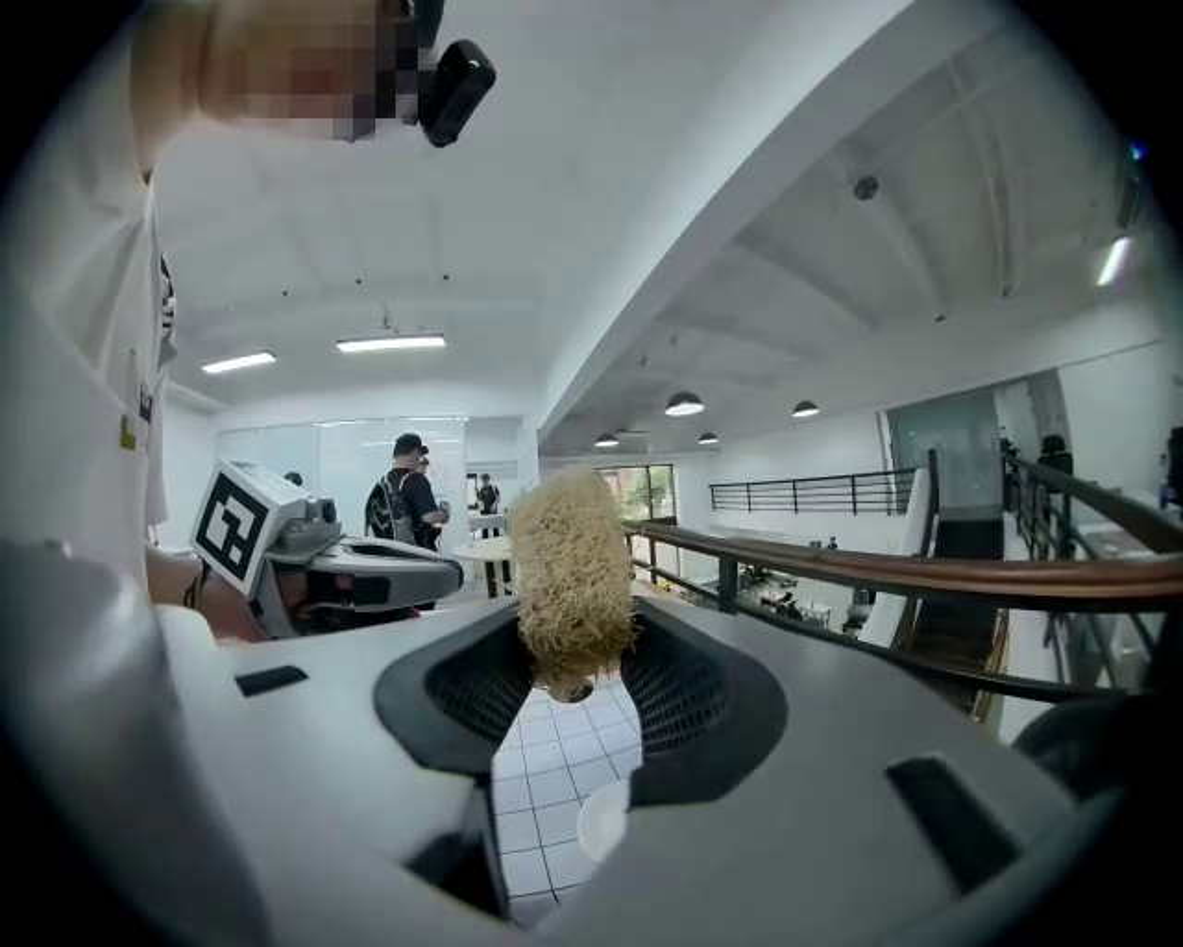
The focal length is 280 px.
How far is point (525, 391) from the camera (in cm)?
398.6
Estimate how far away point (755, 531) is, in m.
6.350
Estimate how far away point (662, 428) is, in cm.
674.7
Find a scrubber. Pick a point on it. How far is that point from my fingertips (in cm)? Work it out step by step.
Where the fingertips would meet: pixel (571, 595), depth ≈ 10.7 cm
Scrubber: pixel (572, 590), depth ≈ 9.0 cm
Forward = object depth - fingertip depth = 9.0 - 10.7 = -1.7 cm
Right of the fingertips ≈ 0.1 cm
Down from the fingertips ≈ -1.0 cm
Straight-line distance = √(forward² + right² + down²) = √((-1.7)² + 0.1² + (-1.0)²) = 2.0 cm
